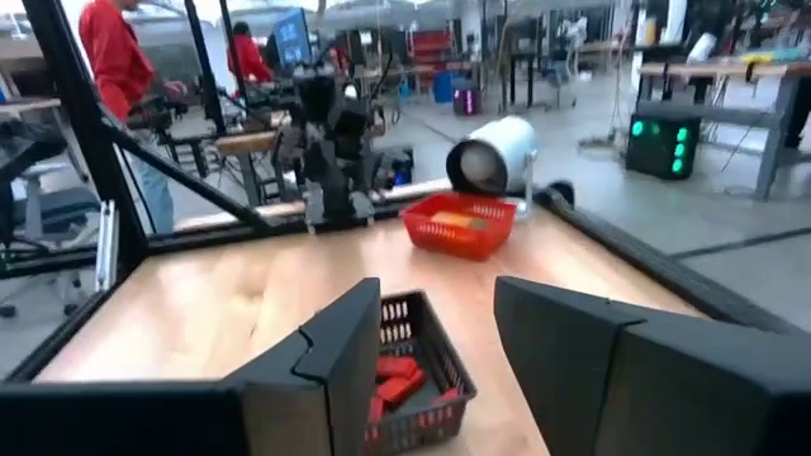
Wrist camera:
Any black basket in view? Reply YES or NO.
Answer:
YES.
